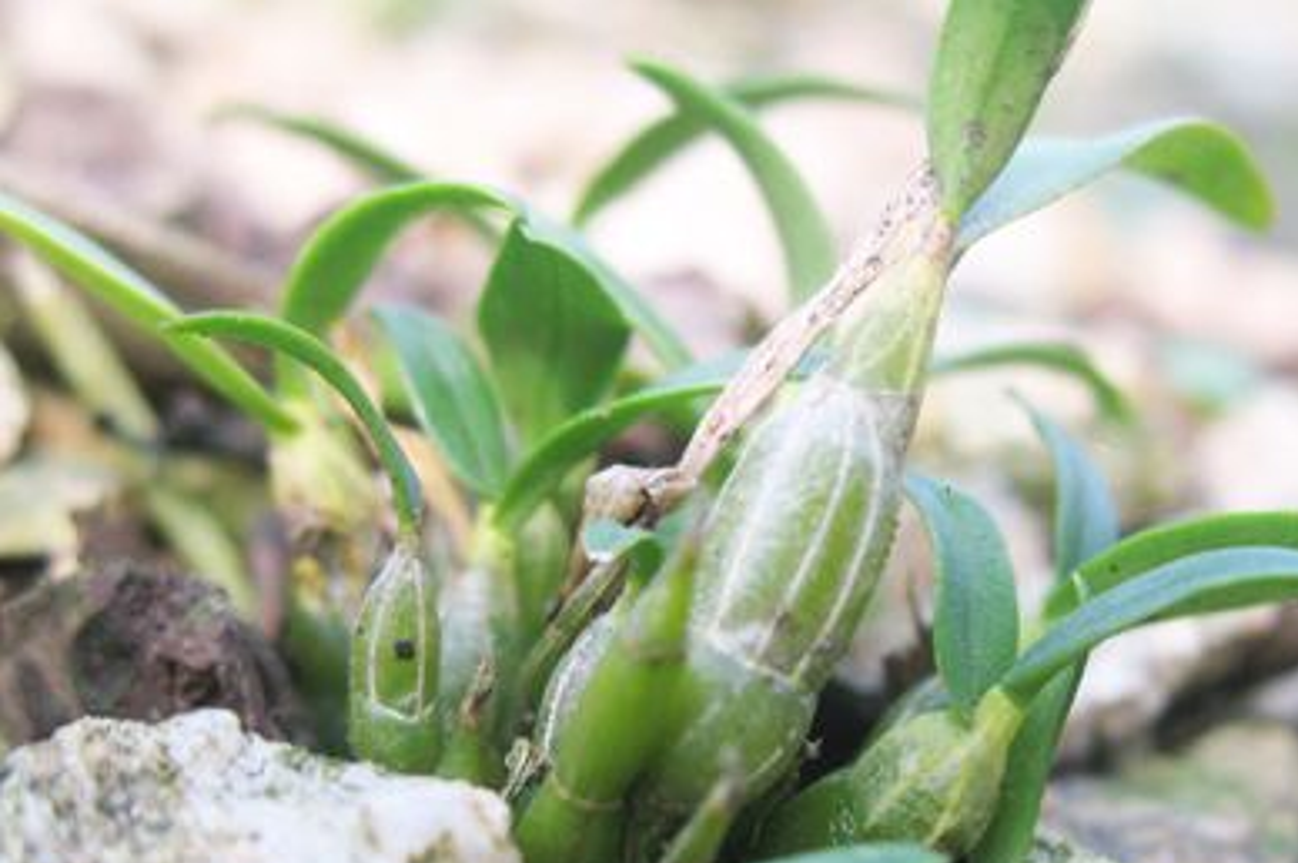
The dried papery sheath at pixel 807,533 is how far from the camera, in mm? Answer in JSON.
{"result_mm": 129}
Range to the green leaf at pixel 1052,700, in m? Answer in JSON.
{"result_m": 0.138}
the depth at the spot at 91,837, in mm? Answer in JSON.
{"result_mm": 122}
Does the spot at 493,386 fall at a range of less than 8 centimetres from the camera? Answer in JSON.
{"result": false}
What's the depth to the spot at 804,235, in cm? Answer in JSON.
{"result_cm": 17.0}
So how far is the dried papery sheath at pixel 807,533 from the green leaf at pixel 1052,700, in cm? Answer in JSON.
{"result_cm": 1.8}
